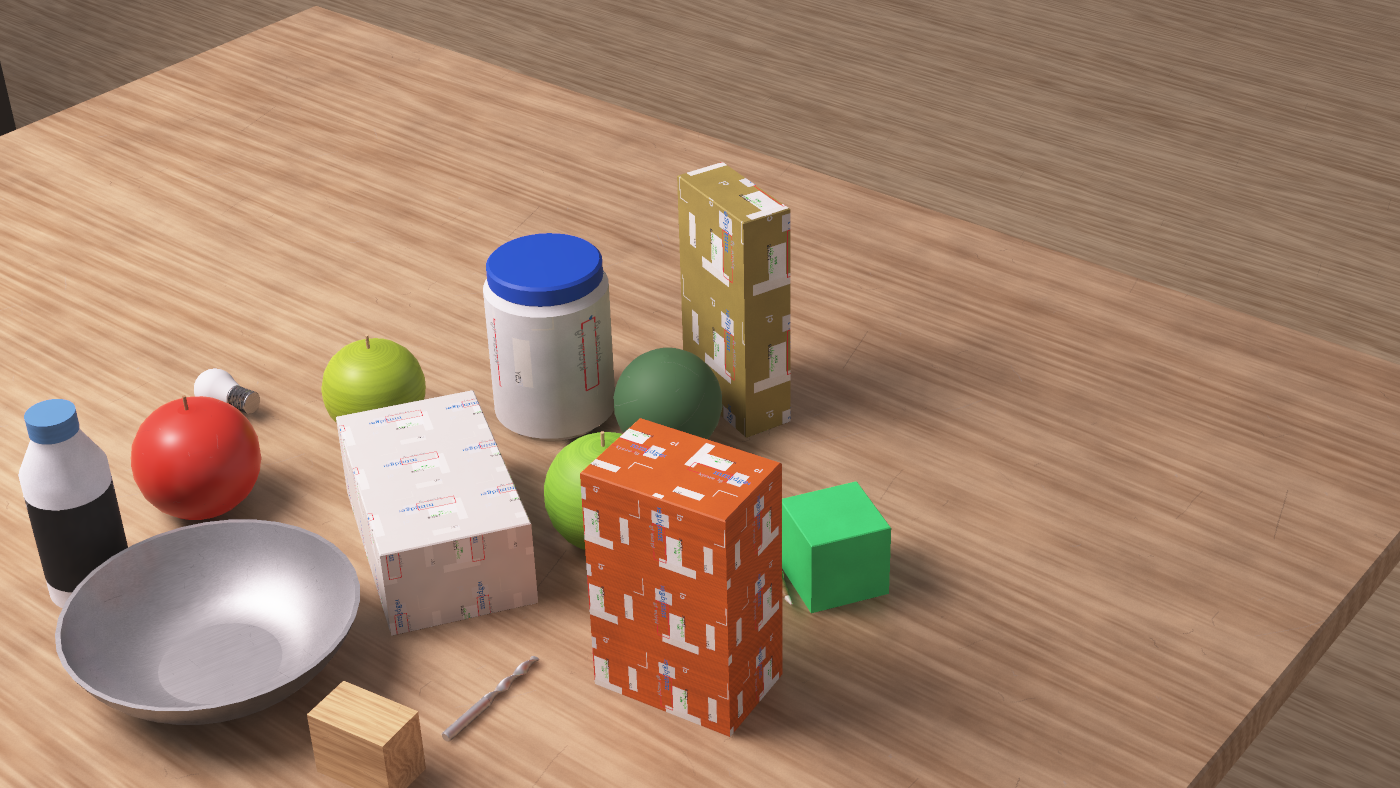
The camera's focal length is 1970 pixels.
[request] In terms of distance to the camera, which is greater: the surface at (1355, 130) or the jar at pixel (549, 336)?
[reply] The surface at (1355, 130) lies farther out.
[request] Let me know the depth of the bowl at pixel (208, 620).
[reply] Looks like 1.21 meters.
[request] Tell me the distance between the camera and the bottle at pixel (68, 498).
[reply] It's 1.19 meters away.
